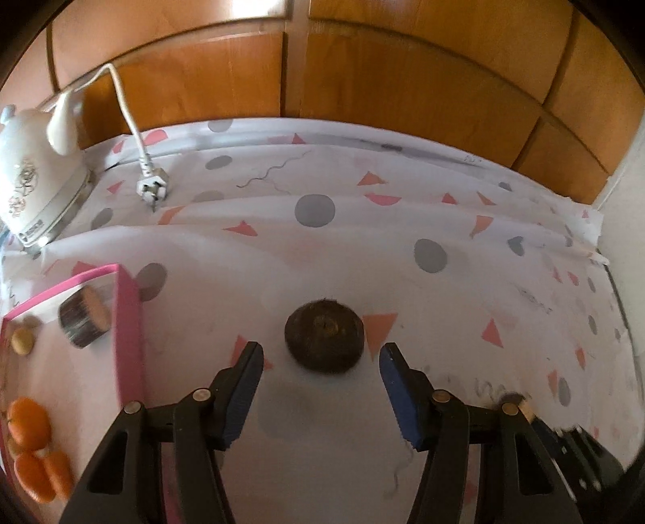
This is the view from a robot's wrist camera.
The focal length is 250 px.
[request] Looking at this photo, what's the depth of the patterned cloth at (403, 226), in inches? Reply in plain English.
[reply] The camera sees the patterned cloth at (403, 226) at a depth of 7.6 inches.
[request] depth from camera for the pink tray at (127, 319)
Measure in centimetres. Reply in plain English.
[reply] The pink tray at (127, 319) lies at roughly 11.1 centimetres from the camera.
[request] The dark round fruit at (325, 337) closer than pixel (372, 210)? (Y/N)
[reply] Y.
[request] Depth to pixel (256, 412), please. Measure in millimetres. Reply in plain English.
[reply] In this image, the depth of pixel (256, 412) is roughly 114 millimetres.
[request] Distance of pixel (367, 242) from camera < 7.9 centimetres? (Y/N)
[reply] N.
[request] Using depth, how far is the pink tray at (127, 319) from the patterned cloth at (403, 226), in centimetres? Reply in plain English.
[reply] Measured in 3D, the distance from the pink tray at (127, 319) to the patterned cloth at (403, 226) is 20.9 centimetres.
